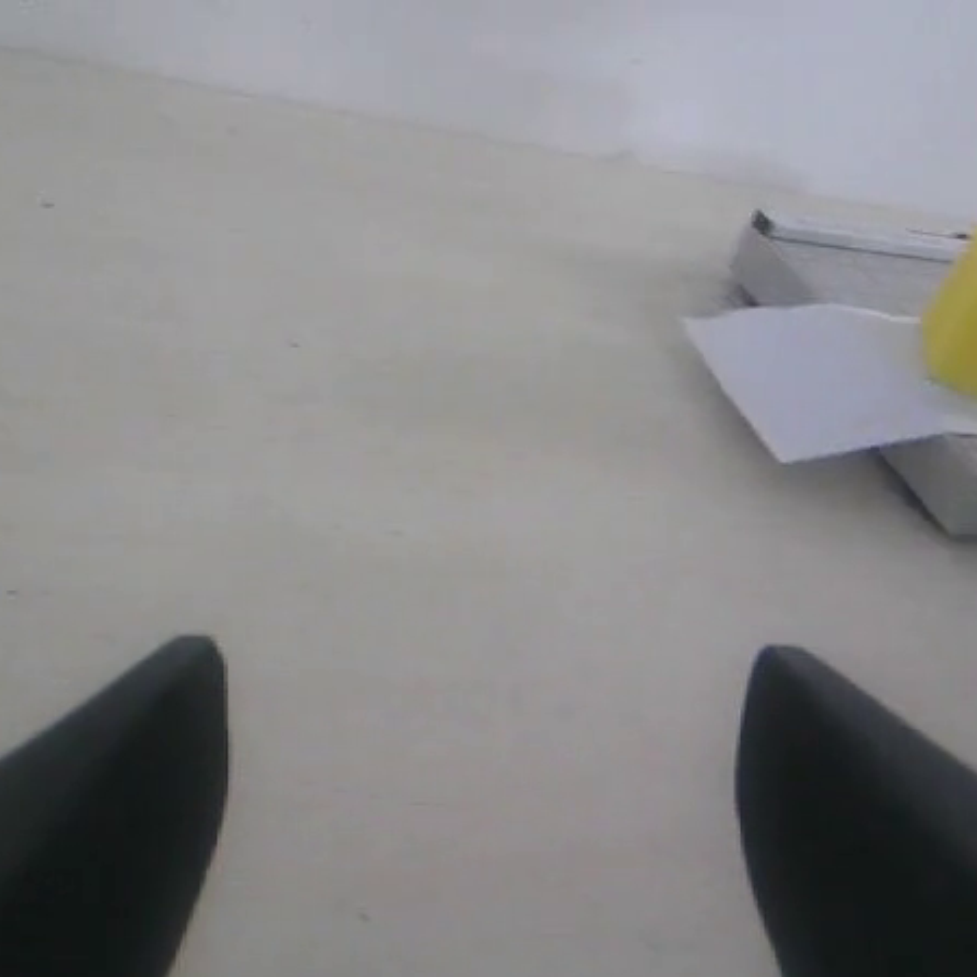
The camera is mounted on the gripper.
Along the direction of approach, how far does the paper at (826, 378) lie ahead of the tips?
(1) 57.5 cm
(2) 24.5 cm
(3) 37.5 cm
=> 3
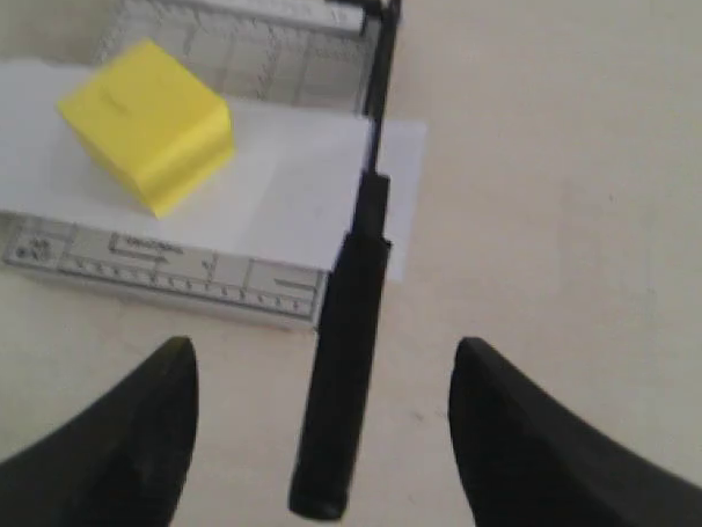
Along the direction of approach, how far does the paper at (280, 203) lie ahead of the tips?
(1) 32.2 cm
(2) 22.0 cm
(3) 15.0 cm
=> 2
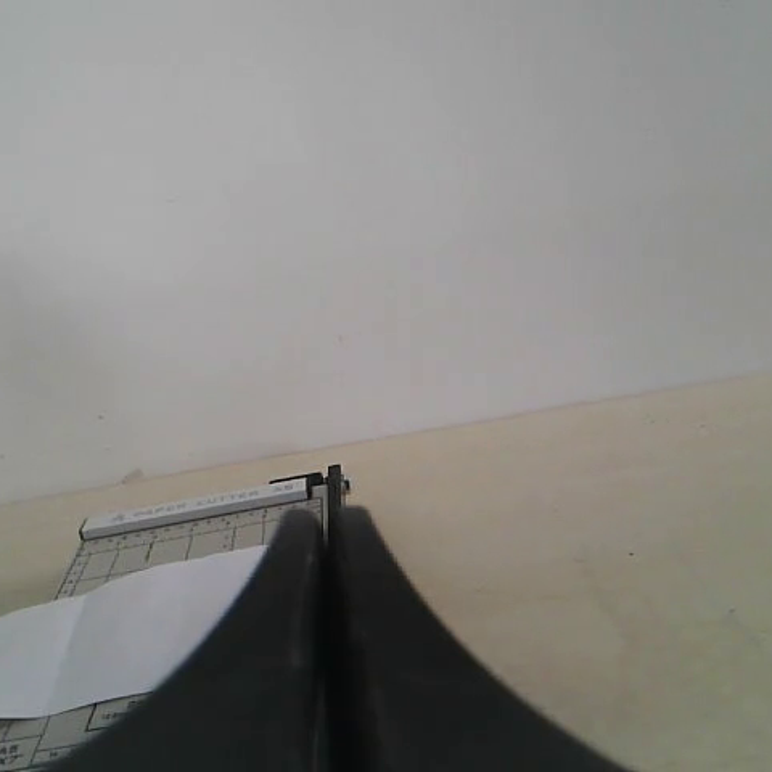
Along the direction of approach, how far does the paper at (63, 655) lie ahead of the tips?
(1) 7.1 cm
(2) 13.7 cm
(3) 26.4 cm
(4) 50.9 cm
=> 3
